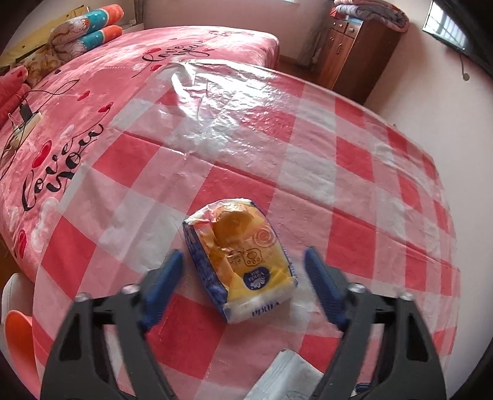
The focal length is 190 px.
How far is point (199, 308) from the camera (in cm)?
10.8
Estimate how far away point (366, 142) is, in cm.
22.1
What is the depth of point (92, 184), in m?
0.134
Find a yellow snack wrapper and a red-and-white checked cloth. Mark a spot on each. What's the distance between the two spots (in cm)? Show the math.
Yellow snack wrapper: at (245, 270), depth ≈ 11.4 cm
Red-and-white checked cloth: at (338, 182), depth ≈ 17.5 cm
Gap across the image ≈ 11.4 cm
Depth gap = 17.5 - 11.4 = 6.1 cm
Straight-line distance = √(gap across the image² + depth gap²) = √(11.4² + 6.1²) = 12.9 cm
